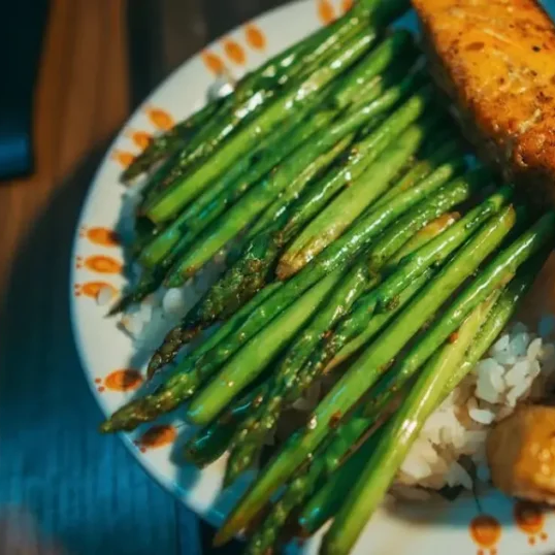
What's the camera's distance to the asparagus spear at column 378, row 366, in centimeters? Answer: Roughly 33.1 centimeters.
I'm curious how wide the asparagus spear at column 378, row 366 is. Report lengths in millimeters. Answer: Looks like 8 millimeters.
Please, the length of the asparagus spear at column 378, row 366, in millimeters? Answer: 145 millimeters.
